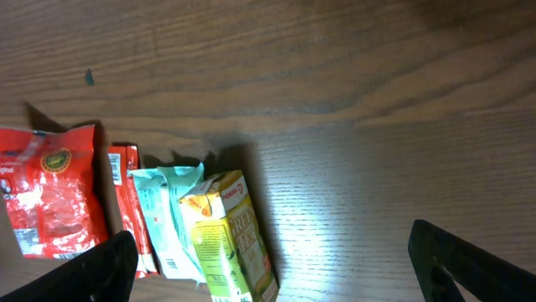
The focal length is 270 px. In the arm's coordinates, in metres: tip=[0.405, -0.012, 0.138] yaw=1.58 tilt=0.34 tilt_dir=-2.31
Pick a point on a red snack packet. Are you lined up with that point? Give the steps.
Red snack packet: pixel (121, 154)
Going straight down, the gripper lands at: (309, 158)
Gap right in the image ~ -0.193 m
Gap up in the image ~ -0.009 m
Image right, in the arm's axes = (cos(yaw), sin(yaw)) = (cos(1.58), sin(1.58)) = (-0.009, 1.000)
Image up, in the arm's axes = (-sin(yaw), cos(yaw)) = (-1.000, -0.009)
Move = gap right * image right + gap up * image up = -0.193 * (-0.009, 1.000) + (-0.009) * (-1.000, -0.009) = (0.011, -0.193) m
Goal = tip + move = (0.405, -0.012) + (0.011, -0.193) = (0.416, -0.205) m
Length of the move = sqrt(0.011**2 + (-0.193)**2) = 0.193 m
Lined up (within 0.02 m)? 0.193 >= 0.02, so no
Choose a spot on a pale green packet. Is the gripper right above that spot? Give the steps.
Pale green packet: pixel (181, 268)
Going straight down, the gripper lands at: (309, 158)
Gap right in the image ~ -0.122 m
Gap up in the image ~ -0.119 m
Image right, in the arm's axes = (cos(yaw), sin(yaw)) = (cos(1.58), sin(1.58)) = (-0.009, 1.000)
Image up, in the arm's axes = (-sin(yaw), cos(yaw)) = (-1.000, -0.009)
Move = gap right * image right + gap up * image up = -0.122 * (-0.009, 1.000) + (-0.119) * (-1.000, -0.009) = (0.120, -0.121) m
Goal = tip + move = (0.405, -0.012) + (0.120, -0.121) = (0.525, -0.133) m
Length of the move = sqrt(0.120**2 + (-0.121)**2) = 0.170 m
Lined up (within 0.02 m)? 0.170 >= 0.02, so no
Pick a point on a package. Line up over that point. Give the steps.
Package: pixel (54, 210)
Going straight down, the gripper lands at: (309, 158)
Gap right in the image ~ -0.258 m
Gap up in the image ~ -0.067 m
Image right, in the arm's axes = (cos(yaw), sin(yaw)) = (cos(1.58), sin(1.58)) = (-0.009, 1.000)
Image up, in the arm's axes = (-sin(yaw), cos(yaw)) = (-1.000, -0.009)
Move = gap right * image right + gap up * image up = -0.258 * (-0.009, 1.000) + (-0.067) * (-1.000, -0.009) = (0.069, -0.257) m
Goal = tip + move = (0.405, -0.012) + (0.069, -0.257) = (0.474, -0.269) m
Length of the move = sqrt(0.069**2 + (-0.257)**2) = 0.266 m
Lined up before moving (within 0.02 m)? 0.266 >= 0.02, so no
